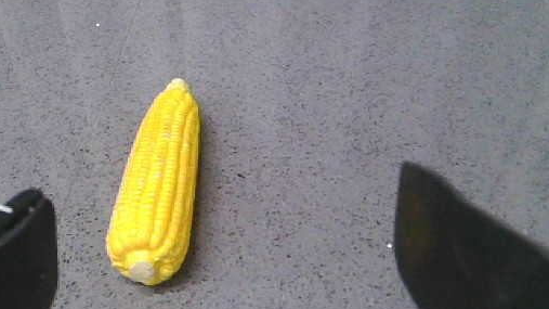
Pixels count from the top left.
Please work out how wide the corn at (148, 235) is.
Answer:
4.6 centimetres
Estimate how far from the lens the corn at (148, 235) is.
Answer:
29.9 centimetres
